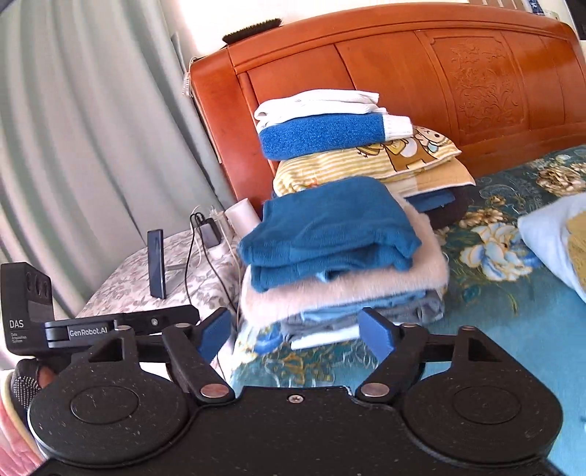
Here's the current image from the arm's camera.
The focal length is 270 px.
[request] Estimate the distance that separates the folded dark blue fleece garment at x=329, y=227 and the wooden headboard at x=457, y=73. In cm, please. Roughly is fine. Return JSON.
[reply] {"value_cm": 72}
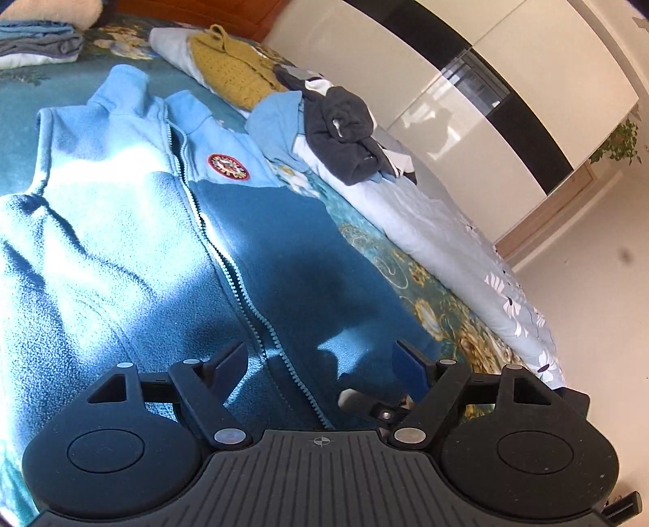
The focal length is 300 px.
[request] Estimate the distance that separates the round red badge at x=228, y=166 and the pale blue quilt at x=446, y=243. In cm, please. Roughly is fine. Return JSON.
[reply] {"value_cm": 51}
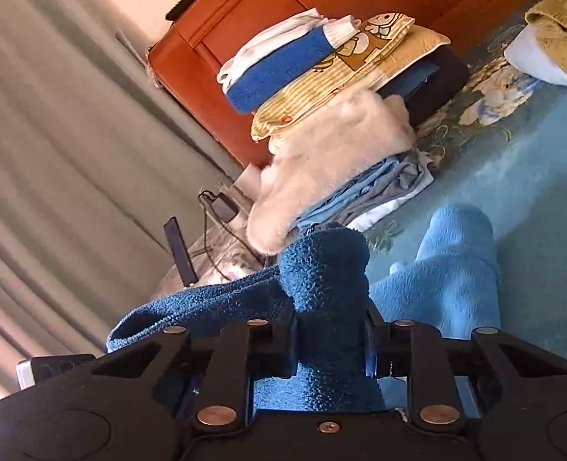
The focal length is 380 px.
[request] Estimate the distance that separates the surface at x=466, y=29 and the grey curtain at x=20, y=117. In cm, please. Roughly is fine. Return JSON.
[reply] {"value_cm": 155}
